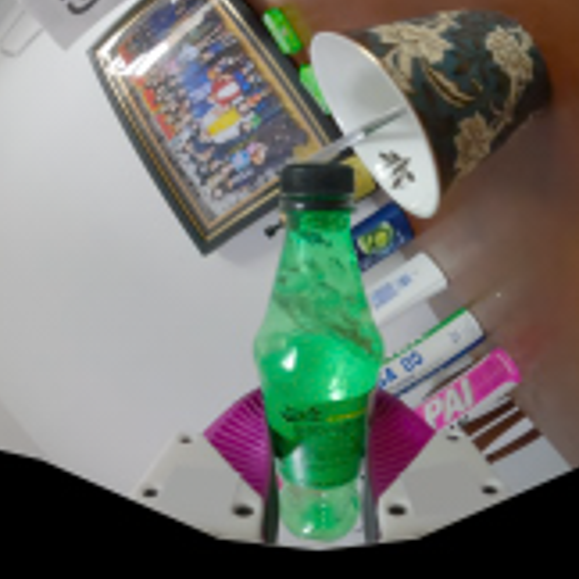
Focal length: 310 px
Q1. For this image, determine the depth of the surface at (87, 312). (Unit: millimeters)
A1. It's about 722 millimeters away.

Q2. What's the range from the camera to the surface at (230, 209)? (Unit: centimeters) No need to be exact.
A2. The depth is 58 centimeters.

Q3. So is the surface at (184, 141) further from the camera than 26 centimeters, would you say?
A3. Yes.

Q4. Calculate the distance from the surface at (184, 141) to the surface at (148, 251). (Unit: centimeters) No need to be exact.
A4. The distance is about 27 centimeters.

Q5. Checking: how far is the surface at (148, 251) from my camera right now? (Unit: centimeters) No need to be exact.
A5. Around 67 centimeters.

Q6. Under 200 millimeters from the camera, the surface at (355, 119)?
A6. Yes.

